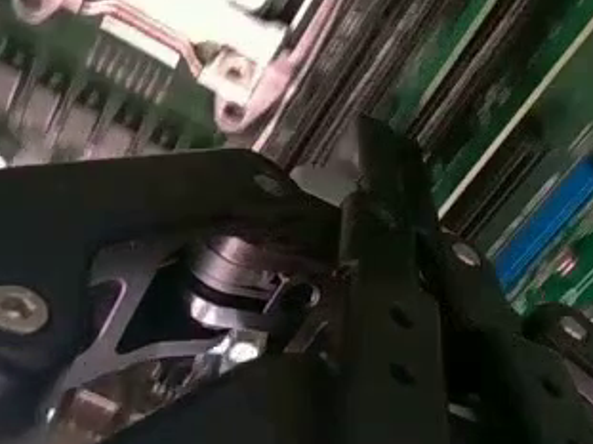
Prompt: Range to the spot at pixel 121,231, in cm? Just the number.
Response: 9.4

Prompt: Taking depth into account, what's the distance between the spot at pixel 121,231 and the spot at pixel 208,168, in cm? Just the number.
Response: 2.9

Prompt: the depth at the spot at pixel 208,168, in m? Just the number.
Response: 0.120

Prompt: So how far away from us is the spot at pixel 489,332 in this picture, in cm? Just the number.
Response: 10.5

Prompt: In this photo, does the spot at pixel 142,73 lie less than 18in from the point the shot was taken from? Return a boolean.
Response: True

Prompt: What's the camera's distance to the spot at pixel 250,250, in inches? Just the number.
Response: 4.5

